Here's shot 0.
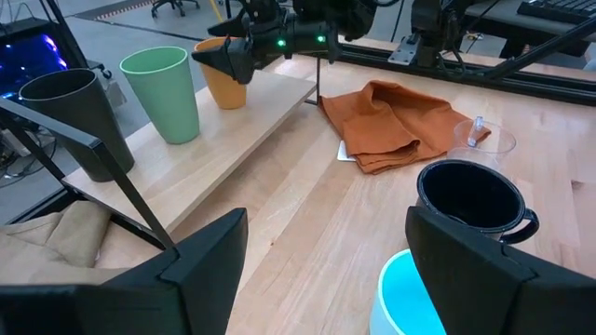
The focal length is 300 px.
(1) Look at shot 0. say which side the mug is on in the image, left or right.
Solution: Right
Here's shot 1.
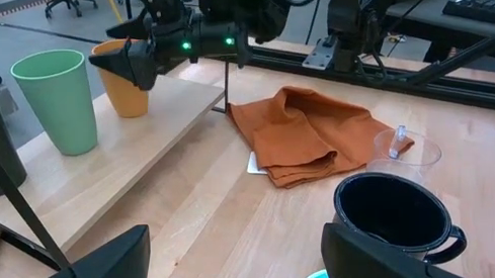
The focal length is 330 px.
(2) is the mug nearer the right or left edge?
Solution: Right
